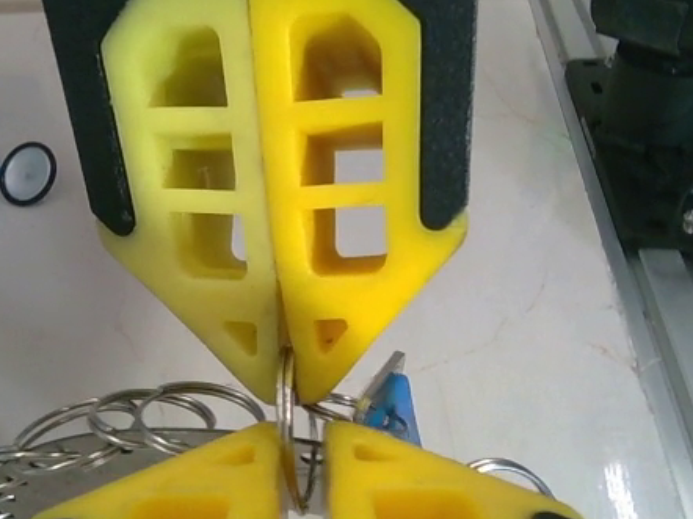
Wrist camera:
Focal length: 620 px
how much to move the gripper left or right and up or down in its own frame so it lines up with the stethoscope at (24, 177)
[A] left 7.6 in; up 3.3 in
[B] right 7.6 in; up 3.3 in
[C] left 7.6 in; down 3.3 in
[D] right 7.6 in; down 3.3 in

[C] left 7.6 in; down 3.3 in

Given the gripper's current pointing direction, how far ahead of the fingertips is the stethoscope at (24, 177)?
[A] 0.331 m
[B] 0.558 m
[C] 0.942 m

[A] 0.331 m

